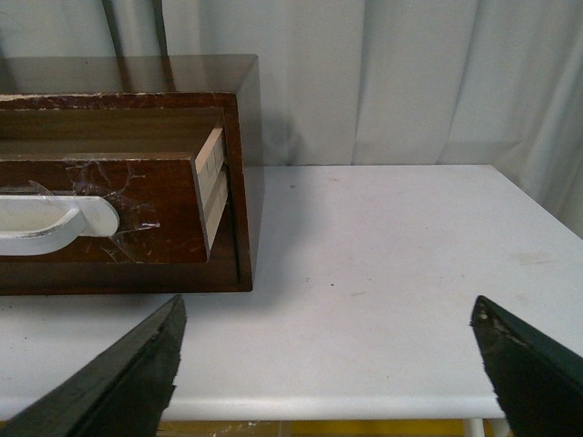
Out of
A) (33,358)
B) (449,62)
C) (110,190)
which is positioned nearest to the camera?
(110,190)

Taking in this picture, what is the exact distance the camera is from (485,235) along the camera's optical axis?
484mm

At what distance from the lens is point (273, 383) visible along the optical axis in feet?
0.986

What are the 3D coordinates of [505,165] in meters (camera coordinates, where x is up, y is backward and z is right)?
(0.105, -0.656, 0.388)

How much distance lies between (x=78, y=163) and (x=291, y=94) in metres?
0.433

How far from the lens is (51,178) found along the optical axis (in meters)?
0.216

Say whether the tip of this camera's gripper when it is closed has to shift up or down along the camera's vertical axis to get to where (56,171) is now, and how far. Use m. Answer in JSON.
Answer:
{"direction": "up", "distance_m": 0.053}

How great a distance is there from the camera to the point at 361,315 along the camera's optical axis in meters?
0.364

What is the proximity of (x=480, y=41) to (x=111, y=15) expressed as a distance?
1.794 ft

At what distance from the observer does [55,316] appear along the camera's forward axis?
0.365 m

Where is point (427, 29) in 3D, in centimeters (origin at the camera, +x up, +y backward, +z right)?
(28.6, -53.2, 20.1)

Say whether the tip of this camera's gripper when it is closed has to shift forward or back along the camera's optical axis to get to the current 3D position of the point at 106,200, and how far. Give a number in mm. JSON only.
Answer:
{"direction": "forward", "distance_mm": 122}

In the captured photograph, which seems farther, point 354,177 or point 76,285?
point 354,177

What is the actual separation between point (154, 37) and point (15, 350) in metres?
0.443

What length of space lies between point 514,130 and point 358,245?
1.271 ft

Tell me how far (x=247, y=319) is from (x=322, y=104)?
385 millimetres

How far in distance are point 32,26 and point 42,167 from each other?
460mm

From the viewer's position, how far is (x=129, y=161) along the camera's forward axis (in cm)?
20.9

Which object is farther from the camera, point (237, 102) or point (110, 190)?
point (237, 102)

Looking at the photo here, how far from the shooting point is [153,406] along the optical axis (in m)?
0.082

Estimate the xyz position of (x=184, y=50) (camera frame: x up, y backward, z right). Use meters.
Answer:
(0.254, -0.530, -0.158)

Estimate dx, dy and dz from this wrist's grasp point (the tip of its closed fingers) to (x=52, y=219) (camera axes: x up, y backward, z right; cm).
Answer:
(2.4, -12.4, -15.7)

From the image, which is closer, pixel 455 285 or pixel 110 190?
pixel 110 190

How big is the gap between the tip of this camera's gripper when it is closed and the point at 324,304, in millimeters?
285

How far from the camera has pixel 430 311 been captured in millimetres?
368

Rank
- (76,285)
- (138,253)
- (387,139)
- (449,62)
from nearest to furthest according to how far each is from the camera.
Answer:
(138,253) → (76,285) → (449,62) → (387,139)

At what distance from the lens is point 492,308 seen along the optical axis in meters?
0.092
